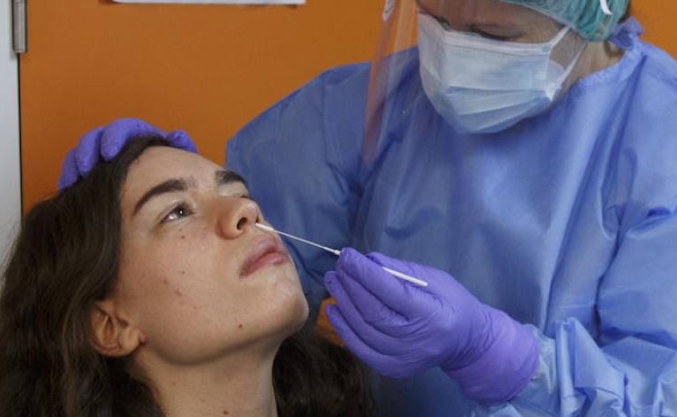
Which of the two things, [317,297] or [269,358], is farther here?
[317,297]

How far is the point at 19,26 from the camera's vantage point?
1604 millimetres

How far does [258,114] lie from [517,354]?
792 mm

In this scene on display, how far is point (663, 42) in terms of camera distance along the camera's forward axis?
90.8 inches

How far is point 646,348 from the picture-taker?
1.29 metres

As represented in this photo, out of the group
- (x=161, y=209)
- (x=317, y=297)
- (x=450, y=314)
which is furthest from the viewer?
(x=317, y=297)

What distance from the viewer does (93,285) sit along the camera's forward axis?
1.41 meters

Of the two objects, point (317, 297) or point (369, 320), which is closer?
point (369, 320)

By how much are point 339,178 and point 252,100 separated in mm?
327

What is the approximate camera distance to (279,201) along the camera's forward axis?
168 centimetres

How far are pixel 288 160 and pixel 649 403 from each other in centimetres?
68

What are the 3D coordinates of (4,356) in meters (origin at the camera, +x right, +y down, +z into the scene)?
(-0.46, 0.20, 1.47)

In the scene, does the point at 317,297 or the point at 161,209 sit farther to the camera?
the point at 317,297

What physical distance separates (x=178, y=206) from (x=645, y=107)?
626 millimetres

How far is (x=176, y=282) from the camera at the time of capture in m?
1.37

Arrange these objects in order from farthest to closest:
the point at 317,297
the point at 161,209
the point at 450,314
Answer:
the point at 317,297, the point at 161,209, the point at 450,314

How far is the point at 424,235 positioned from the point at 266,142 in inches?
12.4

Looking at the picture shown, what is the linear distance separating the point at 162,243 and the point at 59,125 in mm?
408

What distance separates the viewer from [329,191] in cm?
166

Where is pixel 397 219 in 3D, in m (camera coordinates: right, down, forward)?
(0.08, 0.02, 1.56)

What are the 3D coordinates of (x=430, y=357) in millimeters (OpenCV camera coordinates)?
(105, 170, 1258)

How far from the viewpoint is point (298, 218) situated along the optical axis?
1.67m

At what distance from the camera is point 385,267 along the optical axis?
1256 mm
